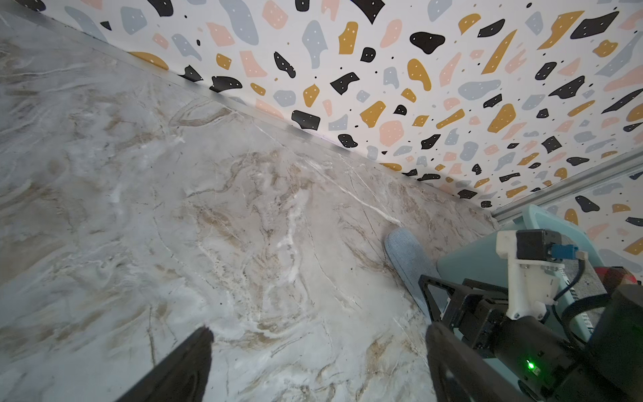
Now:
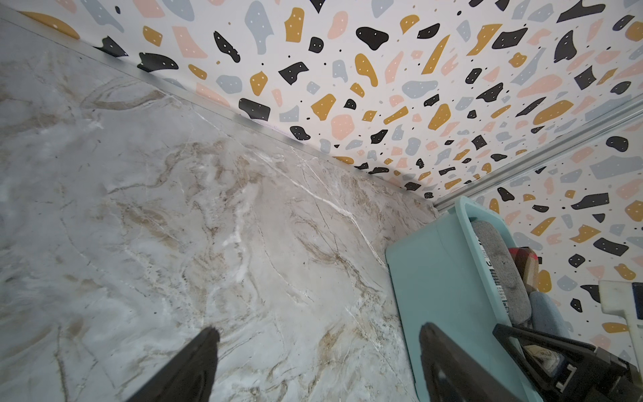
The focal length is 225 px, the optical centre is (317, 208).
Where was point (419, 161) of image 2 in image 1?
[476, 167]
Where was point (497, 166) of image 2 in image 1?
[575, 171]
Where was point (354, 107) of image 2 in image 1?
[404, 112]
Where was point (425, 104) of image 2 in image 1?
[485, 105]
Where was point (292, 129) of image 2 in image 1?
[340, 137]
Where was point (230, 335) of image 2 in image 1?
[282, 332]
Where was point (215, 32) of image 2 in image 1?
[275, 53]
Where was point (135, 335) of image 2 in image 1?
[205, 322]
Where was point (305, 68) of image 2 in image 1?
[356, 78]
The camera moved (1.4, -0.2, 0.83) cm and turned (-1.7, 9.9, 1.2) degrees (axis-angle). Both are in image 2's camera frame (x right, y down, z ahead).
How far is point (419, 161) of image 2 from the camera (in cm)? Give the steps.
Match in image 1: (476, 167)
Lens distortion: small
Corrected for the turn = (476, 167) rotated by (1.7, -9.9, -1.2) degrees = (423, 162)
Shift in x = 423 − 419 = 4 px, too small to triangulate
Depth by eye ≈ 59.2 cm
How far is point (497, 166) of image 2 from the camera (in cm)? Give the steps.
Match in image 1: (575, 171)
Lens distortion: small
Corrected for the turn = (575, 171) rotated by (1.7, -9.9, -1.2) degrees = (500, 166)
Shift in x = 500 − 497 = 3 px, too small to triangulate
Depth by eye ≈ 64.0 cm
